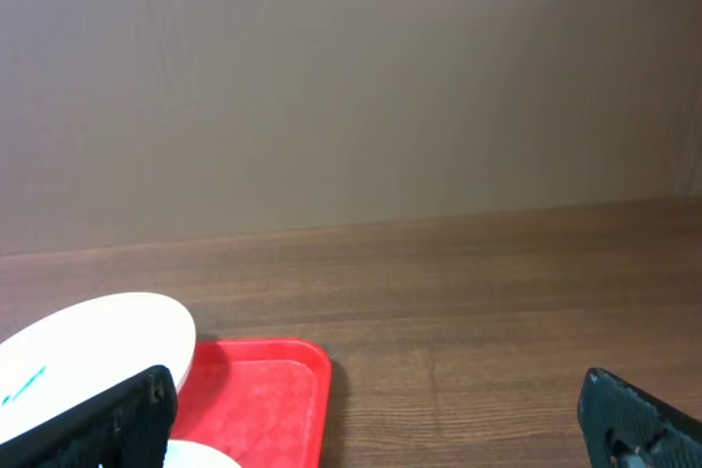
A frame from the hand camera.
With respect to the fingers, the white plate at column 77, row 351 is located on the left.
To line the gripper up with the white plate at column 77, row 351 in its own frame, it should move 274mm to the left and 185mm down.
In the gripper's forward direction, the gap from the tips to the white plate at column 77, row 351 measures 226mm.
